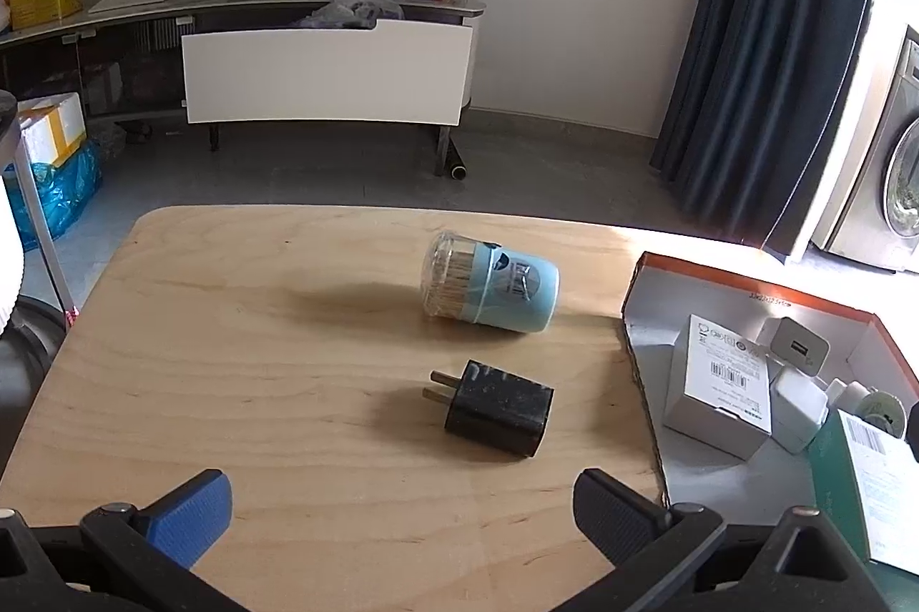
Two claims: the white charger @ [799, 347] is to the left of the black charger @ [498, 405], or the white charger @ [799, 347] is to the right of the black charger @ [498, 405], from the camera's view. Which direction appears in the true claim: left or right?
Right.

To slide the white charger @ [799, 347] until it touches the black charger @ [498, 405], which way, right or left, must the white charger @ [799, 347] be pushed as seen in the image?
Left.

